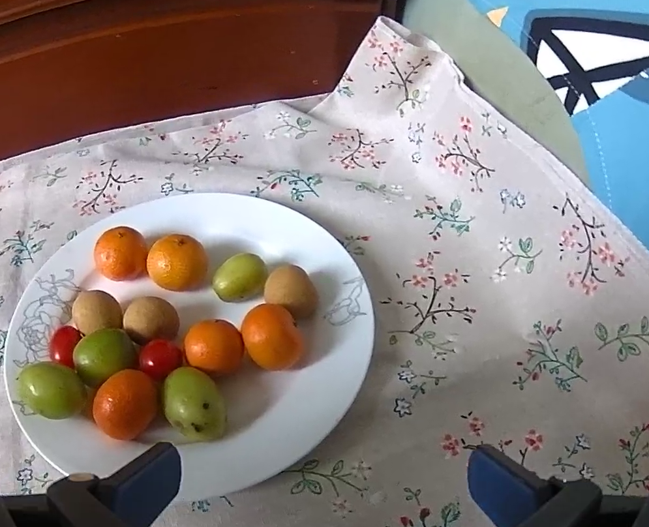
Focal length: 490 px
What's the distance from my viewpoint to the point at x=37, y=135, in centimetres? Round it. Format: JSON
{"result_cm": 35}
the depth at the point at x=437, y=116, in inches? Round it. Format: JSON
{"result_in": 13}
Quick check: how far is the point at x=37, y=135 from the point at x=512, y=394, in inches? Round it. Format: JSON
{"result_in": 16}
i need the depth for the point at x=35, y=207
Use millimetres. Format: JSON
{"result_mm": 327}
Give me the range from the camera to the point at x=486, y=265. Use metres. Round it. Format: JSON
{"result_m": 0.31}
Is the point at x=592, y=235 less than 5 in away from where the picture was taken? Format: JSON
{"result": false}
